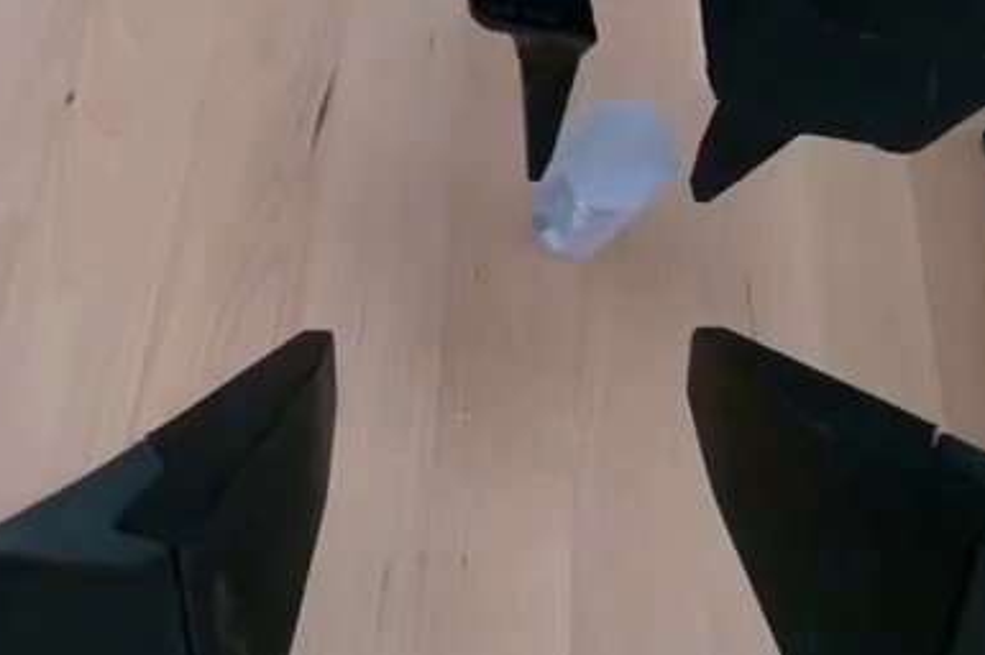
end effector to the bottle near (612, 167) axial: 15 cm
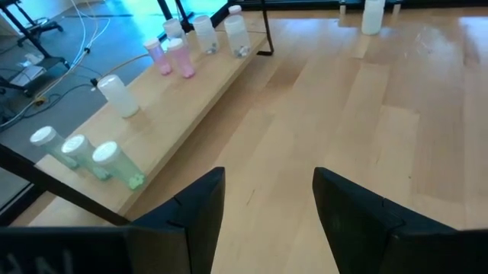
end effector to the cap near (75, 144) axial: 16 cm
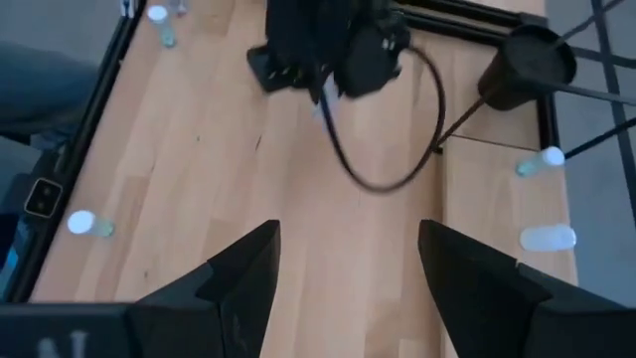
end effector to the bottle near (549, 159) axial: 31 cm
